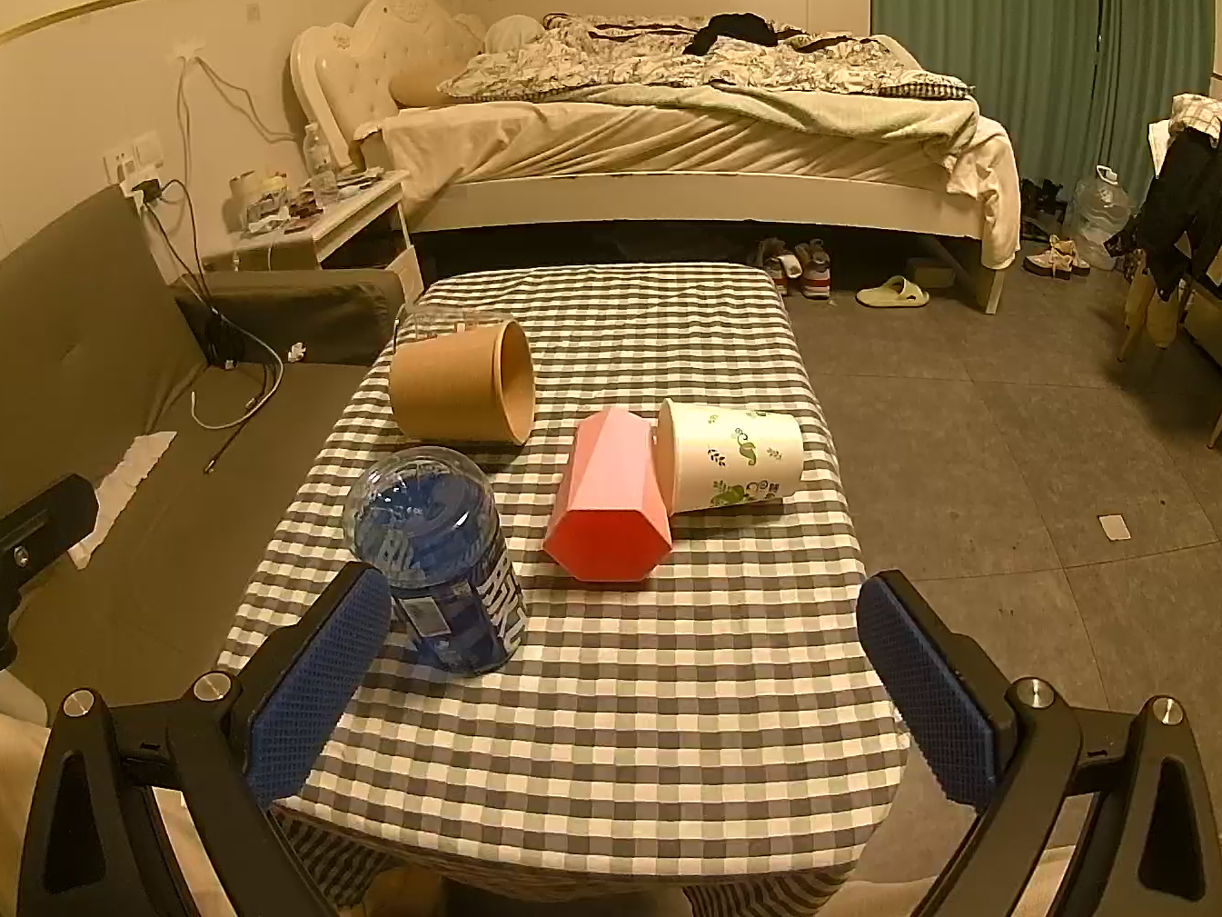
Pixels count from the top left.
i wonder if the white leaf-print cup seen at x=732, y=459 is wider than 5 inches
no
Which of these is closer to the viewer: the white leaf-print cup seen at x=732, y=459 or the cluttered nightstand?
white leaf-print cup
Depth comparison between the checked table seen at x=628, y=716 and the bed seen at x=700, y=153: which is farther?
bed
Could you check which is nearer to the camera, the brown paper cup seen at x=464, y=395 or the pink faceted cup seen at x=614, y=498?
pink faceted cup
